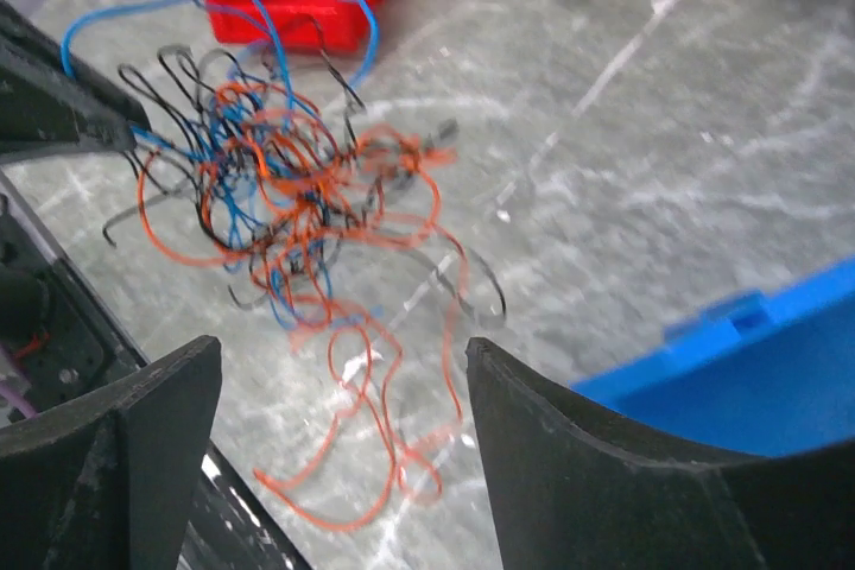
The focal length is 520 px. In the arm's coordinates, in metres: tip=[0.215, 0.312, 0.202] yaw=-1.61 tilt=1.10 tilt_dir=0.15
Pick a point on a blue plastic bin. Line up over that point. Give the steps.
Blue plastic bin: at (745, 386)
Spot straight below the gripper: (461, 368)
Error right in the image ≈ 0.150 m
Error up in the image ≈ -0.011 m
Image right, in the arm's axes = (cos(yaw), sin(yaw)) = (cos(-1.61), sin(-1.61)) = (-0.039, -0.999)
Image up, in the arm's axes = (-sin(yaw), cos(yaw)) = (0.999, -0.039)
Move = error right * image right + error up * image up = 0.150 * (-0.039, -0.999) + (-0.011) * (0.999, -0.039) = (-0.017, -0.149) m
Goal = tip + move = (0.215, 0.312) + (-0.017, -0.149) = (0.198, 0.163) m
Length of the move = sqrt((-0.017)^2 + (-0.149)^2) = 0.150 m
Lined up before the move (within 0.02 m)? 0.150 >= 0.02, so no
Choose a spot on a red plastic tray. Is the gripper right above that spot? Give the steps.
Red plastic tray: at (238, 29)
Spot straight below the gripper: (461, 368)
Error right in the image ≈ -0.148 m
Error up in the image ≈ 0.250 m
Image right, in the arm's axes = (cos(yaw), sin(yaw)) = (cos(-1.61), sin(-1.61)) = (-0.039, -0.999)
Image up, in the arm's axes = (-sin(yaw), cos(yaw)) = (0.999, -0.039)
Move = error right * image right + error up * image up = -0.148 * (-0.039, -0.999) + 0.250 * (0.999, -0.039) = (0.256, 0.138) m
Goal = tip + move = (0.215, 0.312) + (0.256, 0.138) = (0.471, 0.450) m
Length of the move = sqrt(0.256^2 + 0.138^2) = 0.291 m
Lined up (within 0.02 m)? 0.291 >= 0.02, so no
